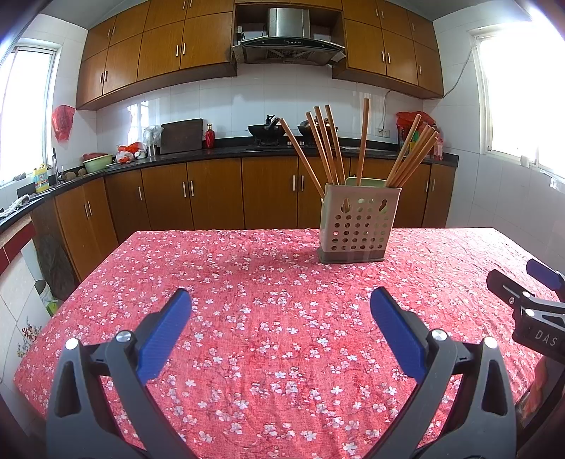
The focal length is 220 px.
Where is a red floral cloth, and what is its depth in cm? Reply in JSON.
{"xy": [281, 362], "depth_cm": 19.9}
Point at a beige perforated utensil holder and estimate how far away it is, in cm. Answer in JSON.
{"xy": [357, 215], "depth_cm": 34.5}
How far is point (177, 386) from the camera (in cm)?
15.7
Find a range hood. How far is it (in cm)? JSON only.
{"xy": [289, 43], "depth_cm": 115.2}
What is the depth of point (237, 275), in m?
0.344
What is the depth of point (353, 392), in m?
0.158
